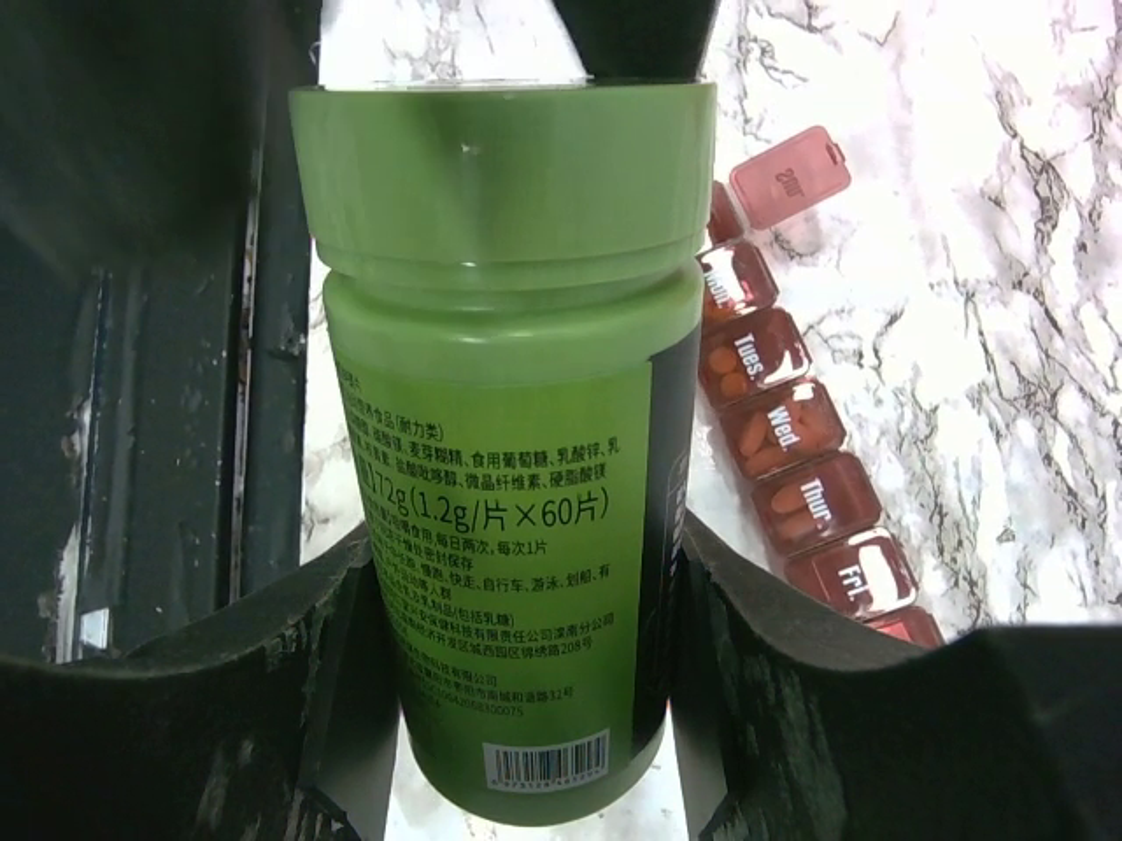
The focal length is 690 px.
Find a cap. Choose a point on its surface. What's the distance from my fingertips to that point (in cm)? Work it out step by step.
Where the fingertips would meet: at (537, 515), depth ≈ 14.9 cm
Cap: at (430, 174), depth ≈ 6.4 cm
Forward = object depth − fingertip depth = 6.4 − 14.9 = -8.5 cm
Right of the fingertips ≈ -0.7 cm
Down from the fingertips ≈ -4.3 cm
Straight-line distance = √(forward² + right² + down²) = √((-8.5)² + (-0.7)² + (-4.3)²) = 9.6 cm
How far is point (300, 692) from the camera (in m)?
0.080
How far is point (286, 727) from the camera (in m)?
0.076
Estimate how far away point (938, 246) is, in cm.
27.3
